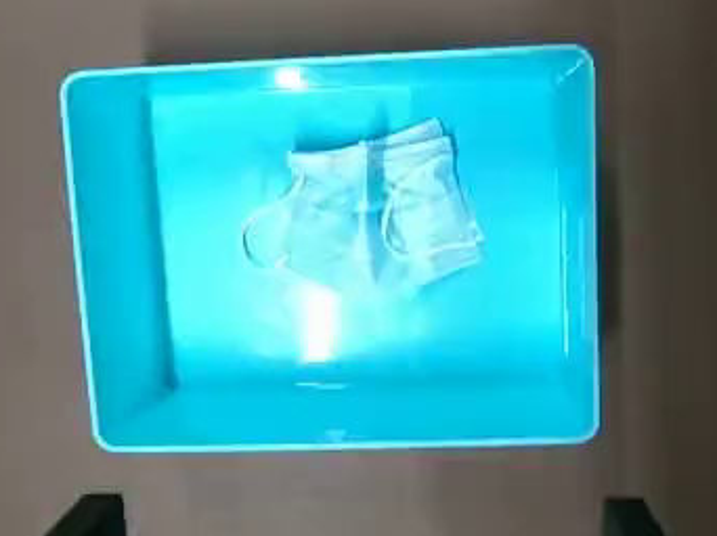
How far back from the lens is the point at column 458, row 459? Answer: Roughly 59.8 cm from the viewpoint.
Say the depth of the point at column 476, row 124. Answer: About 55.8 cm.
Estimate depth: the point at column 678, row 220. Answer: Depth: 55.3 cm.
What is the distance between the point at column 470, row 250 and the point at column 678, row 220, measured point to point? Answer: I get 14.6 cm.
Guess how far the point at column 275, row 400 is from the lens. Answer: The depth is 57.9 cm.
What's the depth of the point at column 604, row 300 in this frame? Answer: 56.8 cm, roughly.
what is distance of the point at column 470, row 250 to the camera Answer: Its depth is about 57.3 cm.
